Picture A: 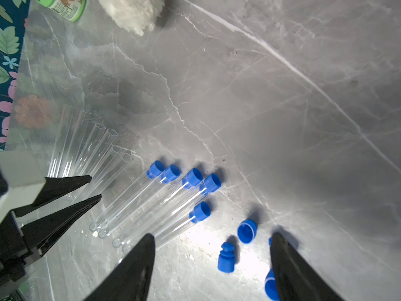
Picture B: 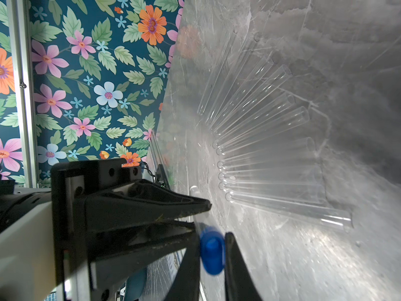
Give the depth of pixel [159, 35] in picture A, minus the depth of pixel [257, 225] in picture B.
1.2 inches
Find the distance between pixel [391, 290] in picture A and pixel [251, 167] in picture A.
4.7 inches
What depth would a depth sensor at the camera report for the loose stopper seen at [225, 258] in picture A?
6.0 inches
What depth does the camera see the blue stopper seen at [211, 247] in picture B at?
3.2 inches
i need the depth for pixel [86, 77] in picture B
22.6 inches
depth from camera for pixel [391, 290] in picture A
4.3 inches
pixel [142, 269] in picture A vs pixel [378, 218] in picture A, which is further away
pixel [378, 218] in picture A
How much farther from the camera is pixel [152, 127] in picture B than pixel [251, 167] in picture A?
22.2 inches
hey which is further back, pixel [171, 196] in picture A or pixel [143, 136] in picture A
pixel [143, 136] in picture A
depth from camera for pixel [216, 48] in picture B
12.6 inches
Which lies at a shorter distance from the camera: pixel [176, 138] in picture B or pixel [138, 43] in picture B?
pixel [176, 138] in picture B
